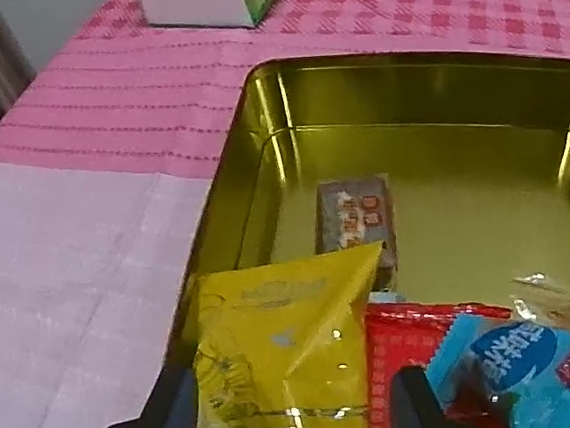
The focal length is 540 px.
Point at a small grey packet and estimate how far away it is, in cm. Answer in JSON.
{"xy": [357, 215], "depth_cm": 22.2}
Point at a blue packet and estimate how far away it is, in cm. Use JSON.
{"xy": [528, 390], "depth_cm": 12.0}
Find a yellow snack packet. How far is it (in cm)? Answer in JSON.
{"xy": [279, 417], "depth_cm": 14.0}
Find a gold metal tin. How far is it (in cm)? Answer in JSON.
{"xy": [441, 119], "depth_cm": 26.8}
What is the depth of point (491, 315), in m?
0.17
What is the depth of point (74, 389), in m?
0.22
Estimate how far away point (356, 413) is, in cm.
14.5
